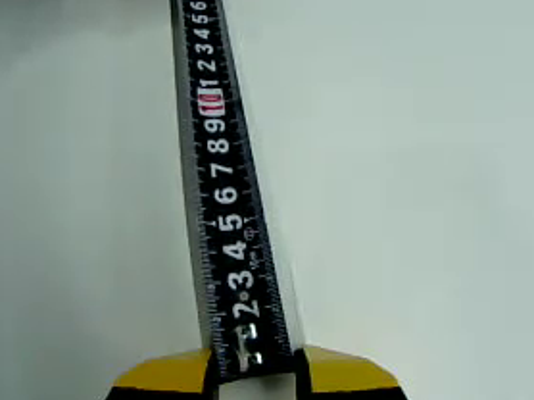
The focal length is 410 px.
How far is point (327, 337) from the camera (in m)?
0.126
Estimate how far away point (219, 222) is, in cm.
13.5
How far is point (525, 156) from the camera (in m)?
0.155
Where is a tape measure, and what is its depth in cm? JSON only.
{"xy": [231, 249], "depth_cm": 13.1}
